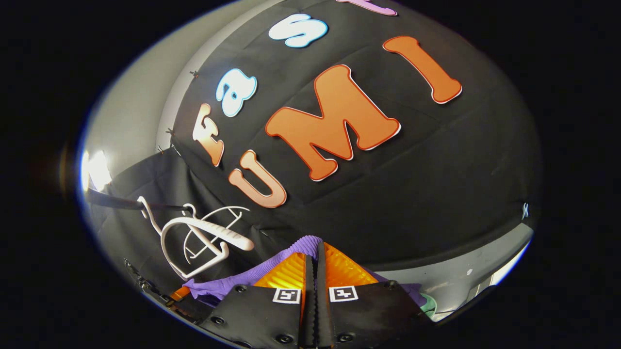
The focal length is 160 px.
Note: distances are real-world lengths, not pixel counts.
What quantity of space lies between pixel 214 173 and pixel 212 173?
20 millimetres

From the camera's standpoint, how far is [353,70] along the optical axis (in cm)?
38.4

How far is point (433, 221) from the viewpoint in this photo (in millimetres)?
549

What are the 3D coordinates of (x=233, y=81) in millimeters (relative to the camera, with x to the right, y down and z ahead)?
(-372, -522, 527)

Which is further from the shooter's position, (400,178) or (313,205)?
(313,205)

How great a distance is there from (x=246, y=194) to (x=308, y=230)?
0.410 metres

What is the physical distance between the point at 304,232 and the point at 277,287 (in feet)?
2.685

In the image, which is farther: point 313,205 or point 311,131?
point 313,205

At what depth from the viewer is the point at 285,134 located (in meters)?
0.554

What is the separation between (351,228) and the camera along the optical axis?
2.332 feet

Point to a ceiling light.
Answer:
(94, 169)

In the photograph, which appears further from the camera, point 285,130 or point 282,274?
point 285,130

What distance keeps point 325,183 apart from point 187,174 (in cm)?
101.4

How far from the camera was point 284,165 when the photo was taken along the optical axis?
24.54 inches

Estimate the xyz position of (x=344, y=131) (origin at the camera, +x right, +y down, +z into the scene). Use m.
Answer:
(0.108, -0.180, 0.488)

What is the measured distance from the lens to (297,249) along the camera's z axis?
12.7cm

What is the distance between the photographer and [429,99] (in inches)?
13.58

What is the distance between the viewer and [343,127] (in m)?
0.483
